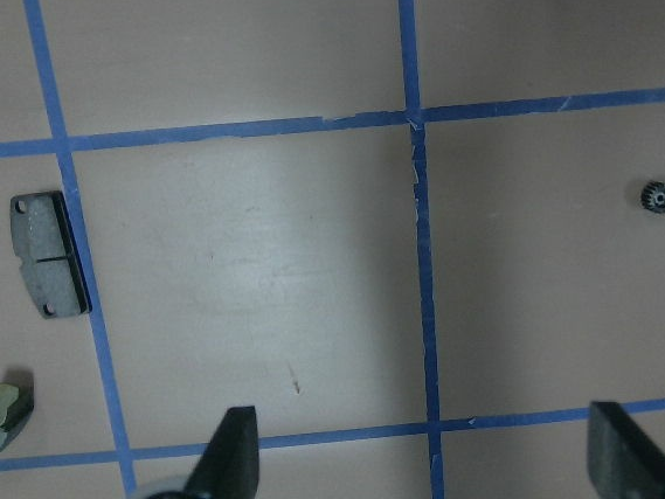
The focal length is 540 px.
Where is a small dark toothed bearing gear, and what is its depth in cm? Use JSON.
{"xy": [658, 194], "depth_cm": 38.5}
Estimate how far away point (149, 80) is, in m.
0.36
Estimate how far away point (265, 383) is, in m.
0.41
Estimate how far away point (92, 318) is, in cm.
39.5
